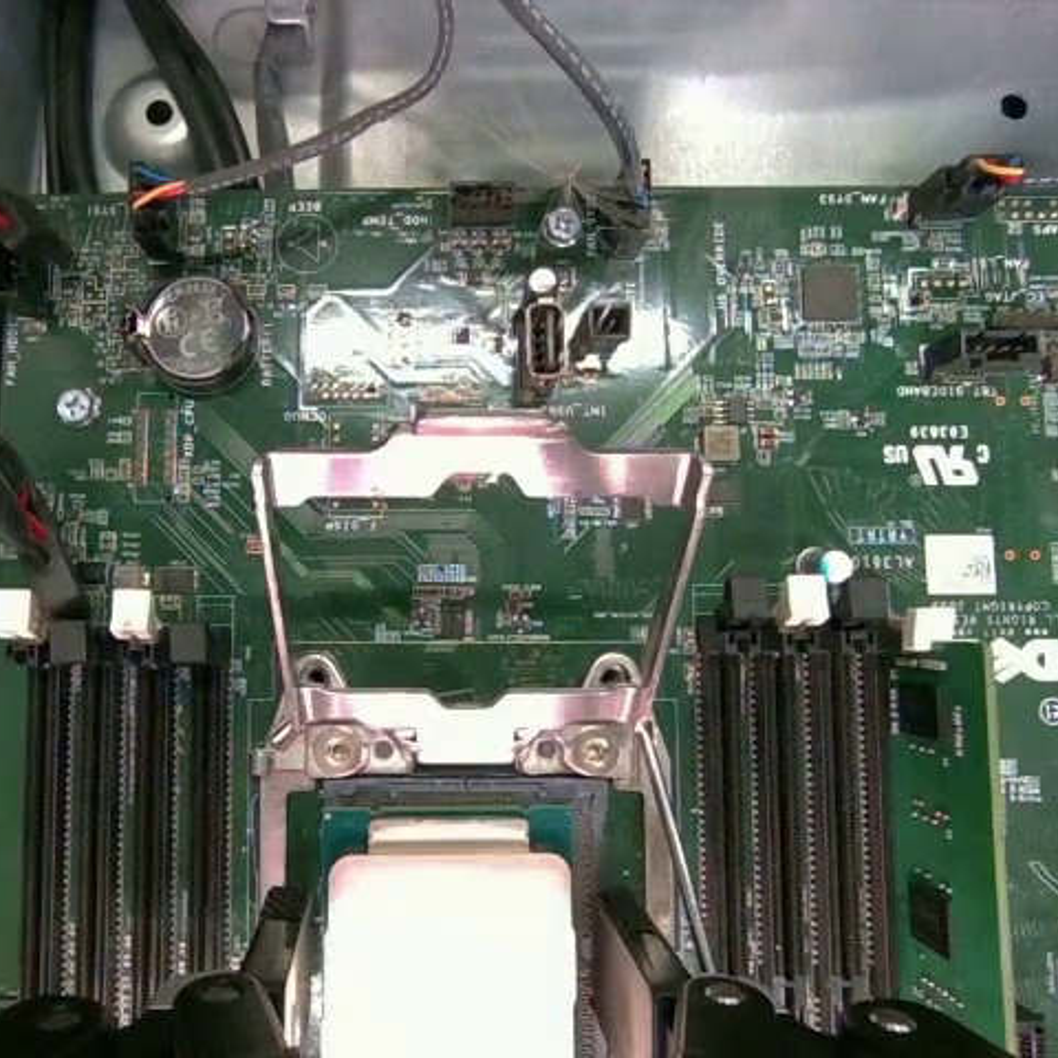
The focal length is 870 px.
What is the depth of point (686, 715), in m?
0.161
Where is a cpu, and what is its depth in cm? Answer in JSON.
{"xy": [450, 948], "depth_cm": 14.3}
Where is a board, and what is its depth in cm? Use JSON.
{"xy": [757, 441], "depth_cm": 16.7}
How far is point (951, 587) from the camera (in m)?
0.164
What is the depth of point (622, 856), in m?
0.158
